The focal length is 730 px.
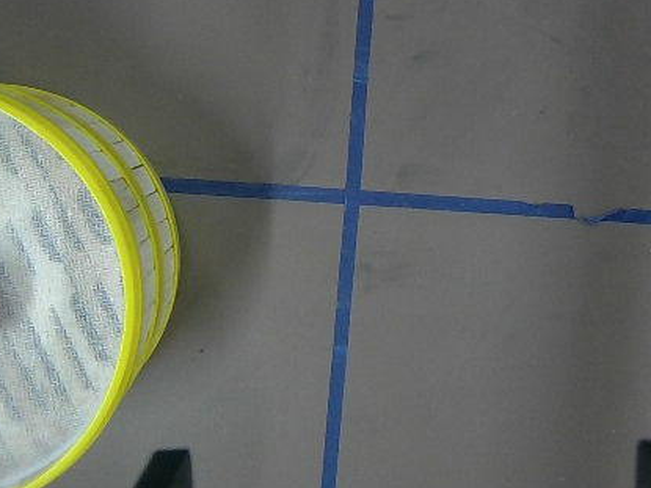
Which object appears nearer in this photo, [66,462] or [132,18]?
[66,462]

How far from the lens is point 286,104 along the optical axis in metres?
0.469

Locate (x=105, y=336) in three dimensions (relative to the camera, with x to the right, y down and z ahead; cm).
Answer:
(-11.8, 4.9, 40.1)

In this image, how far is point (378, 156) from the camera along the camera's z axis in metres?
0.477

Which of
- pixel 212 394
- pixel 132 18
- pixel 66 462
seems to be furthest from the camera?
pixel 212 394

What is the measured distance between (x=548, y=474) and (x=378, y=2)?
347 millimetres

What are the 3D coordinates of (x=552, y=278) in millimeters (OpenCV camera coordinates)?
(157, 24, 496)

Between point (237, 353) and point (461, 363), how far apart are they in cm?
15.3

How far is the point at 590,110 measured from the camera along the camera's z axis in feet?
1.569

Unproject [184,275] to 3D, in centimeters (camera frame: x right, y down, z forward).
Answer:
(-9.2, 2.0, 48.4)

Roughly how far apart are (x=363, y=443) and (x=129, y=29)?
31.6 centimetres

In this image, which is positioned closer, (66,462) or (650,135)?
(66,462)

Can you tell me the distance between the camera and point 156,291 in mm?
401

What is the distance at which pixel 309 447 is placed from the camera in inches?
19.97

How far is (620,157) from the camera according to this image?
48.4 cm

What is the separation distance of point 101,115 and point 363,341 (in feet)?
0.744

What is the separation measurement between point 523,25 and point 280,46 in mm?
162

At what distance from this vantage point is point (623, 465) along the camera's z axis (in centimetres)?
52.0

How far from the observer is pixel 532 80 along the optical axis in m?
0.473

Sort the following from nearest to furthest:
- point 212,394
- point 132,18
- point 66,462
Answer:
point 66,462 < point 132,18 < point 212,394

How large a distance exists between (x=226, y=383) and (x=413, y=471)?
143mm

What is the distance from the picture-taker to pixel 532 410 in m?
0.510

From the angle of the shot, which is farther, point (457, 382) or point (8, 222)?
point (457, 382)
